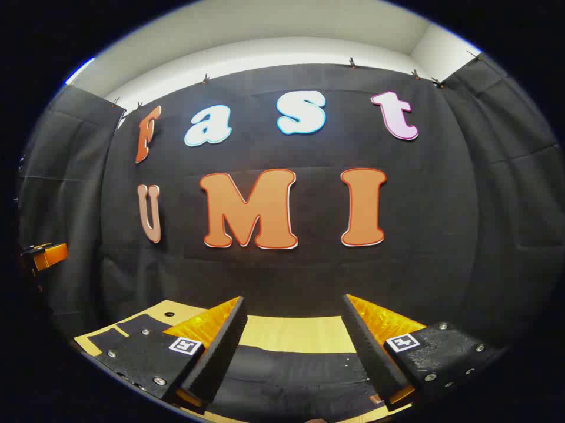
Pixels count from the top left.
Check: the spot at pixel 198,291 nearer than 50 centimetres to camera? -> No
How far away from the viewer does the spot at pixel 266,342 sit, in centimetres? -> 54.0 centimetres
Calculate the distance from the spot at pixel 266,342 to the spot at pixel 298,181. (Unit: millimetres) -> 705 millimetres
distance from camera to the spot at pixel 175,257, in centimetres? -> 77.5 centimetres
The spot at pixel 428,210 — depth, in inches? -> 25.4 inches
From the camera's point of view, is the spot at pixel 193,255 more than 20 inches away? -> Yes
